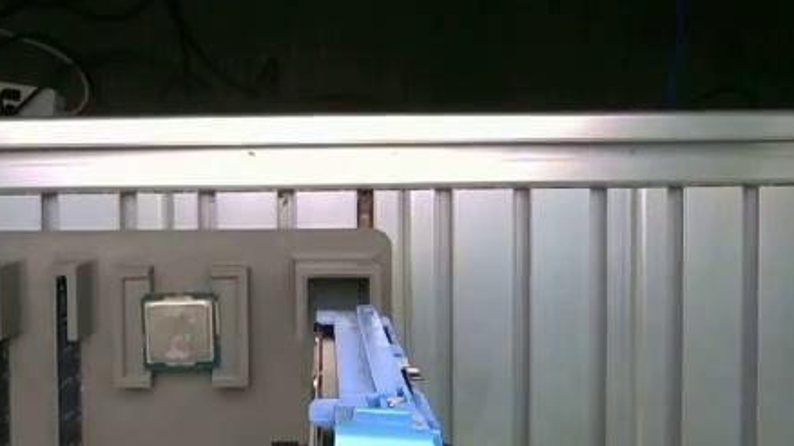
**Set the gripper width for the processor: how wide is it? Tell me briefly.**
Just about 3.7 centimeters.

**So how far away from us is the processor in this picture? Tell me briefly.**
34.3 centimeters.

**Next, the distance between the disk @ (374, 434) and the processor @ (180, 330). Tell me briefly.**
I get 22.9 centimeters.

